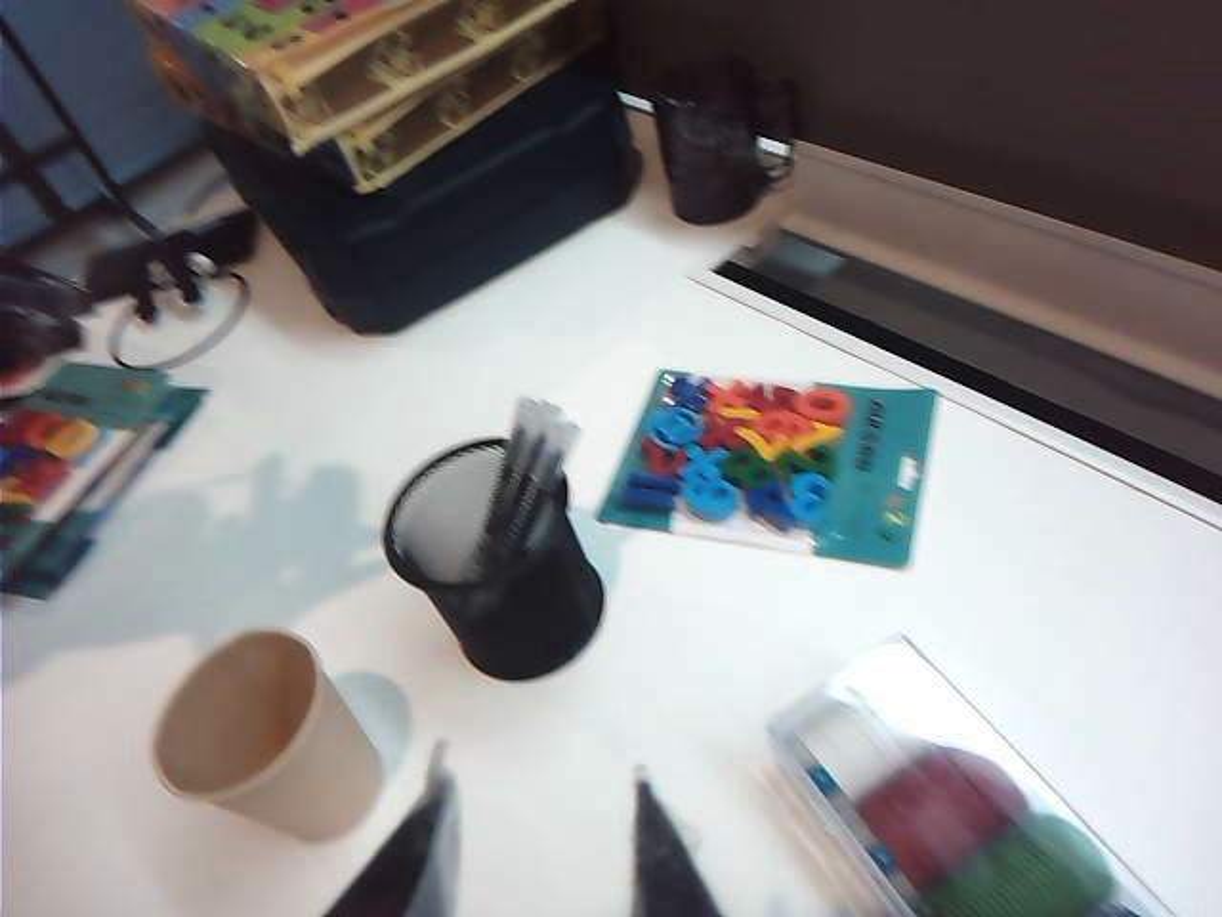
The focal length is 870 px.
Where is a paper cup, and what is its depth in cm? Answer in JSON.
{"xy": [260, 740], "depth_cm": 41.7}
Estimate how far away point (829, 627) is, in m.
0.438
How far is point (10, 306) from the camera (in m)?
0.271
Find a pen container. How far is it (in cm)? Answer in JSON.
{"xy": [524, 612], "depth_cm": 40.9}
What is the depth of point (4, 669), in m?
0.529
